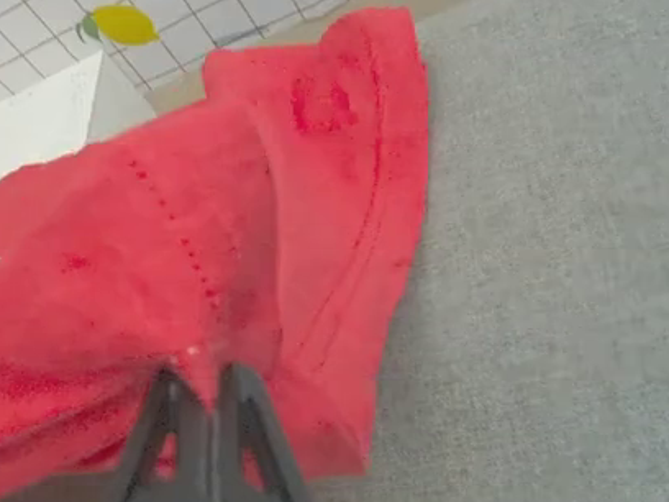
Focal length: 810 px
* **farther one between the point at (451, 197) and the point at (635, 471):** The point at (451, 197).
* **farther one between the point at (509, 284) and the point at (586, 427):** The point at (509, 284).
* **farther one between the point at (623, 361) and the point at (374, 73):** The point at (374, 73).
* **distance from camera to the point at (423, 143):** 27.3 cm.
* **the point at (623, 361) / the point at (451, 197) distance:** 7.6 cm.
